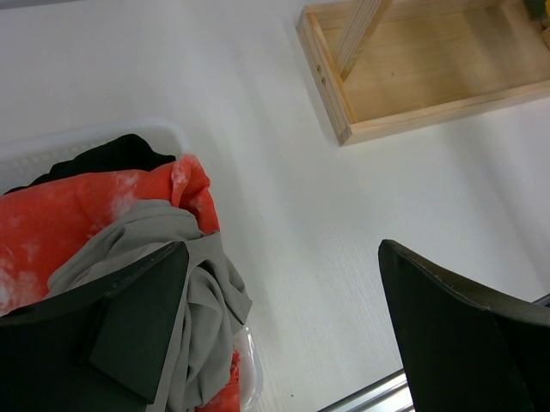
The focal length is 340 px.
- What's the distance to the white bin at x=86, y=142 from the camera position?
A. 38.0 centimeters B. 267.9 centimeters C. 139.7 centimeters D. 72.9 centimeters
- A. 38.0 centimeters
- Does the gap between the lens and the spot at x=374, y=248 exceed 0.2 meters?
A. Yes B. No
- A. Yes
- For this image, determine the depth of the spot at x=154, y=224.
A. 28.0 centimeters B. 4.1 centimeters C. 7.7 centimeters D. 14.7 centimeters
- A. 28.0 centimeters
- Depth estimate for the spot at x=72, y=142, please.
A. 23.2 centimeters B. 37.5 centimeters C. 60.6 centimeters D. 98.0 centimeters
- B. 37.5 centimeters
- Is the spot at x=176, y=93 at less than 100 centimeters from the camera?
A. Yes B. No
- A. Yes
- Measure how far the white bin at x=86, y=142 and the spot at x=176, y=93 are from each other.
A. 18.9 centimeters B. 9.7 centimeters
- A. 18.9 centimeters
